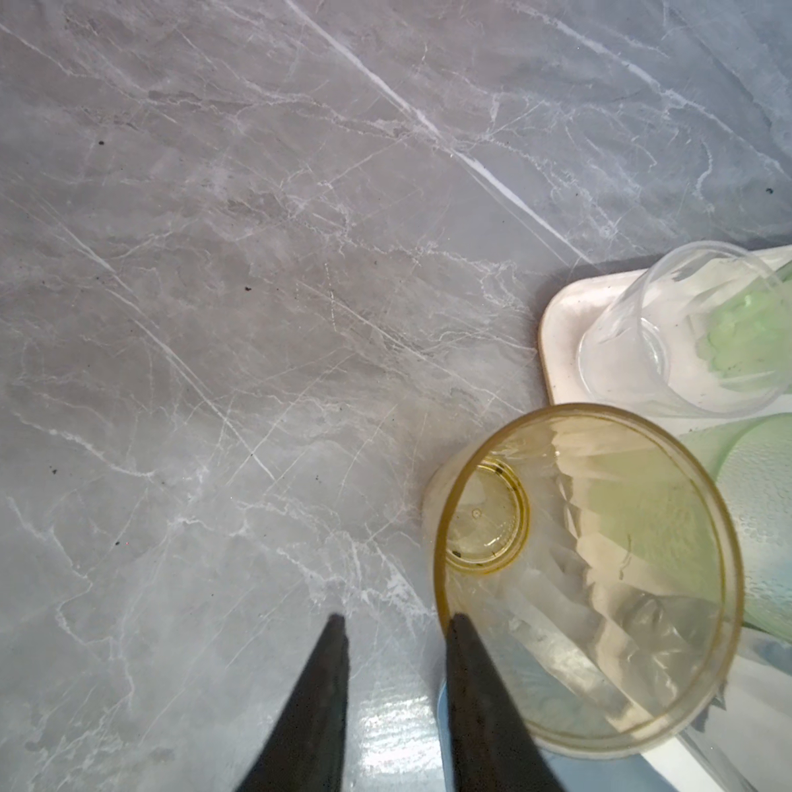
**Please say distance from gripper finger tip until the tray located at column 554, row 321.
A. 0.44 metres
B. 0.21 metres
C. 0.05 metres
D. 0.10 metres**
B

